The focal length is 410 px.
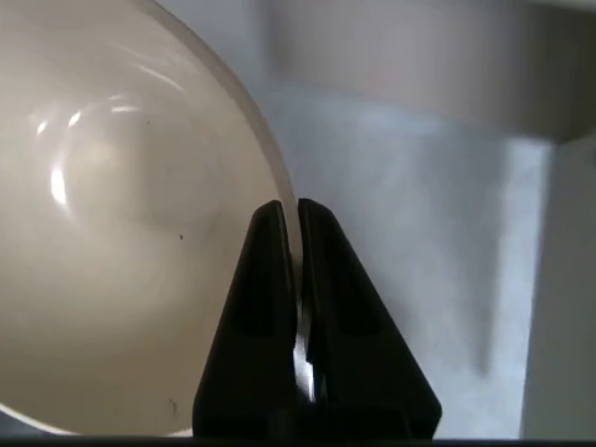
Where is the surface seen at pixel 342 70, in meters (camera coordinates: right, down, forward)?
(0.064, -0.227, 0.609)

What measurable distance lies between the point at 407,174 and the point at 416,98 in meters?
0.11

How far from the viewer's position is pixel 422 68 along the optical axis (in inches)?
22.46

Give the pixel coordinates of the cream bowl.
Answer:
(52, 186)

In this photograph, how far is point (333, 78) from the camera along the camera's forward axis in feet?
2.04

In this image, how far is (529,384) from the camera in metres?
0.54

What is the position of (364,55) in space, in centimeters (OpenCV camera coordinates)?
(9.3, -23.9, 58.6)

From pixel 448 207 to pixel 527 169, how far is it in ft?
0.42

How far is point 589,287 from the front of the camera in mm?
455

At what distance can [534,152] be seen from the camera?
64.1 cm

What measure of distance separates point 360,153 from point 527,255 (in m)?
0.29

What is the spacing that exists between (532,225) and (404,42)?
33.0 cm

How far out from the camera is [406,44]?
564 millimetres

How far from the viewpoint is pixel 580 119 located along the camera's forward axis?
51.0 cm

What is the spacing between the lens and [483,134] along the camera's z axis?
0.65 meters
